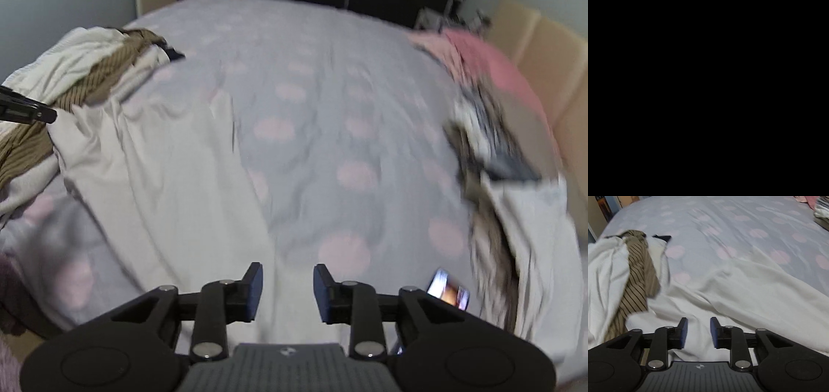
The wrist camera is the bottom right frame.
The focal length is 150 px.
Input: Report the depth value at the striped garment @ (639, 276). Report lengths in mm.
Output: 349 mm
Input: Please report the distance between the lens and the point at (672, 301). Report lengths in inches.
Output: 14.0 in
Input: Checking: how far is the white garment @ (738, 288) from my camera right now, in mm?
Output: 370 mm
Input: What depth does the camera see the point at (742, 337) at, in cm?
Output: 8.9 cm
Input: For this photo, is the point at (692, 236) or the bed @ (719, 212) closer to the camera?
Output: the point at (692, 236)
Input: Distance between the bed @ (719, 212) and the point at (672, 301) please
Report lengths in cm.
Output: 55.2 cm
